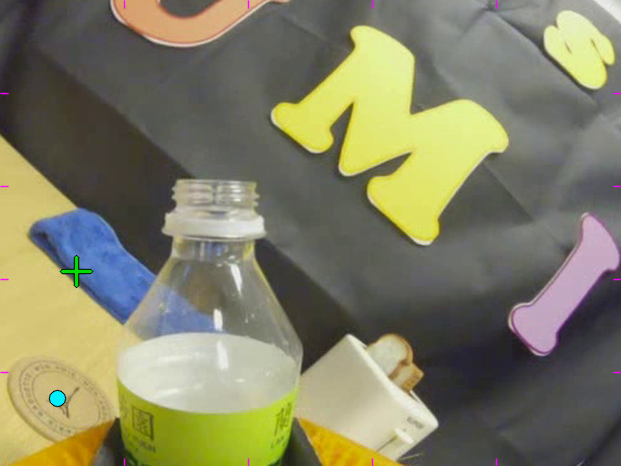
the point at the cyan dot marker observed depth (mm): 243
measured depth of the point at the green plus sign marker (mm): 416
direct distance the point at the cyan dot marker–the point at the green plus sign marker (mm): 215
